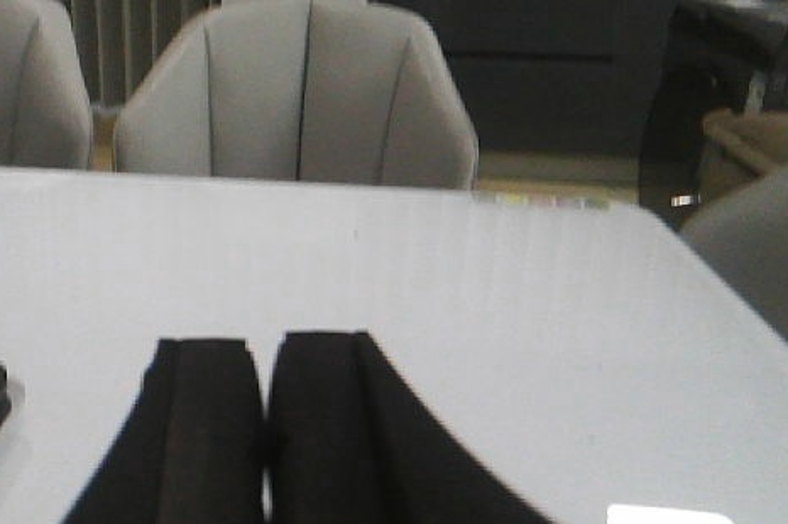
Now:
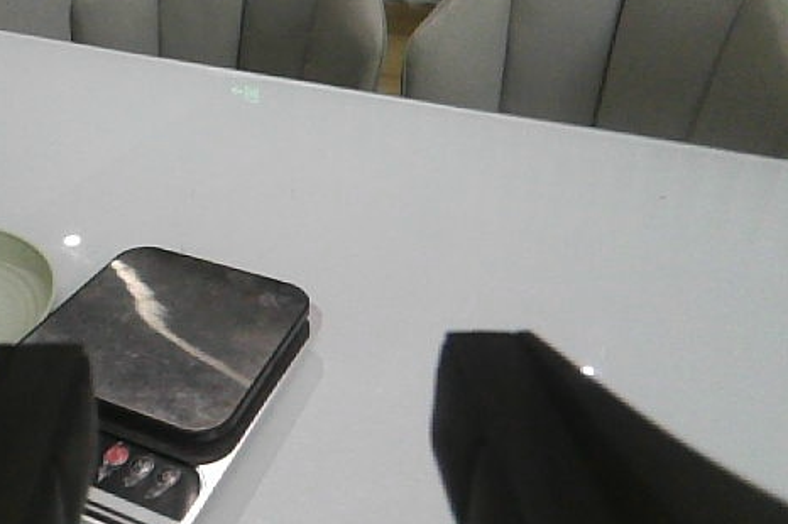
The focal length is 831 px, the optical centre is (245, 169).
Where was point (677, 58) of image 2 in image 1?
[357, 118]
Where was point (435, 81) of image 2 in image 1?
[146, 162]
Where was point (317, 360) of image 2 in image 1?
[24, 443]
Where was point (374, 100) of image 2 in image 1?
[84, 177]
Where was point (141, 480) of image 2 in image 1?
out of view
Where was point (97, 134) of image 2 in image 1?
out of view
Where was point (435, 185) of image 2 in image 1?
[148, 248]
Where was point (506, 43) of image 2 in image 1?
[209, 119]
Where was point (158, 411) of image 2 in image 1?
out of view
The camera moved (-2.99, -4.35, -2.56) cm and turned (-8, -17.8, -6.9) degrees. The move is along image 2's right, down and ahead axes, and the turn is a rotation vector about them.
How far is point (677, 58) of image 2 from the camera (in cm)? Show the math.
In image 1: (357, 118)
Lens distortion: small
Without the rotation = (357, 118) rotated by (8, 17.8, 6.9) degrees = (660, 20)
Parallax in y = 20 − 58 = -38 px
Pixels from centre = 20 − 169 = -149 px
Depth = (focal length × move down − pixels from centre × move ahead) ÷ parallax = (831 × (-4.35) − (-149) × (-2.56)) ÷ (-38) = (-3614.85 − 381.44) ÷ (-38) = -3996.29 ÷ (-38) = 105.2 cm
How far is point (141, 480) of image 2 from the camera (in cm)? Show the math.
In image 1: out of view, so can't triangulate
Estimated depth ≈ 39.9 cm
